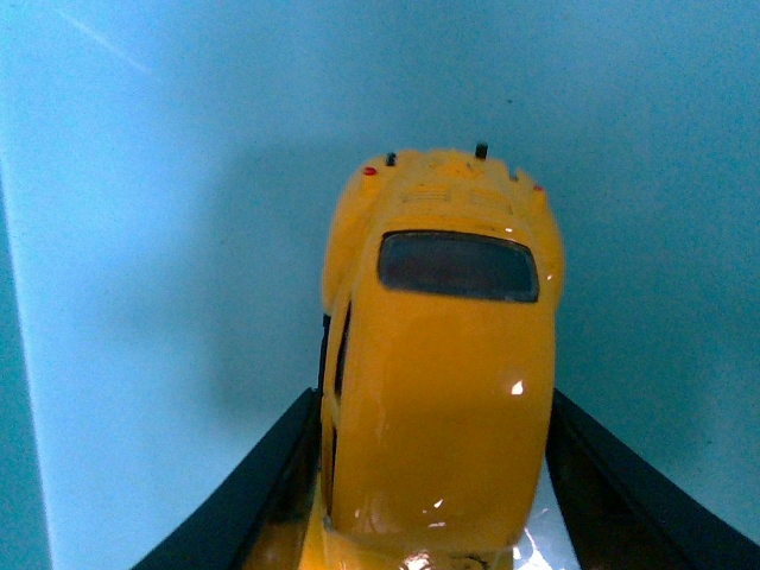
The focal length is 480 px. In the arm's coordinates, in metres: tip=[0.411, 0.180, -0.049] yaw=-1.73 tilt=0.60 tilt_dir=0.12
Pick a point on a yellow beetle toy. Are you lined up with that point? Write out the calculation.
Yellow beetle toy: pixel (442, 380)
Going straight down, the gripper lands at: (421, 391)
Error right in the image ~ 0.005 m
Error up in the image ~ 0.006 m
Image right, in the arm's axes = (cos(yaw), sin(yaw)) = (cos(-1.73), sin(-1.73)) = (-0.159, -0.987)
Image up, in the arm's axes = (-sin(yaw), cos(yaw)) = (0.987, -0.159)
Move = error right * image right + error up * image up = 0.005 * (-0.159, -0.987) + 0.006 * (0.987, -0.159) = (0.005, -0.006) m
New position = tip + move = (0.411, 0.180) + (0.005, -0.006) = (0.416, 0.174) m
Distance to move = sqrt(0.005**2 + (-0.006)**2) = 0.008 m
Lined up (within 0.02 m)? 0.008 < 0.02, so yes
